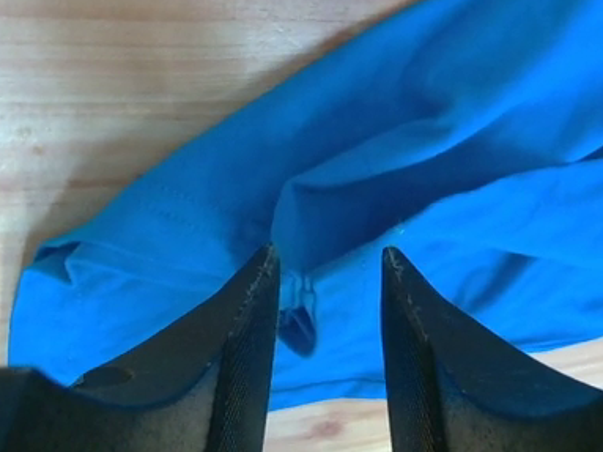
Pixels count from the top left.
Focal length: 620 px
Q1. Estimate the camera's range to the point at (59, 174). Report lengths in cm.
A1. Approximately 17.9 centimeters

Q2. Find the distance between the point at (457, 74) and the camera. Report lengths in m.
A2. Approximately 0.176 meters

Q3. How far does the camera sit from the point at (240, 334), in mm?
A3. Approximately 96 millimeters

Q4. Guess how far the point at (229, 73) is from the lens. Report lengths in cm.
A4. Approximately 17.8 centimeters

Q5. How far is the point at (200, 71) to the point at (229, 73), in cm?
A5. Approximately 0.8 centimeters

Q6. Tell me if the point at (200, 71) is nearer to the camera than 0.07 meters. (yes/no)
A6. No

